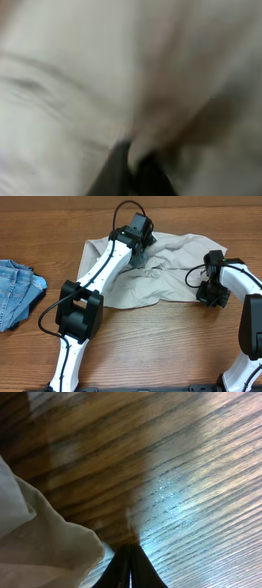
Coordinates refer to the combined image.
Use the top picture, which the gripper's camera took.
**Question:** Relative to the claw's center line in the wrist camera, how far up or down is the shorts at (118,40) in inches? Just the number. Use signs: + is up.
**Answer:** 0.4

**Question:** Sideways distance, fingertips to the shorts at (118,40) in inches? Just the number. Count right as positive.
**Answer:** -0.4

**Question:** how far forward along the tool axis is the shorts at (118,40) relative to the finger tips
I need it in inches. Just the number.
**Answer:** 3.7

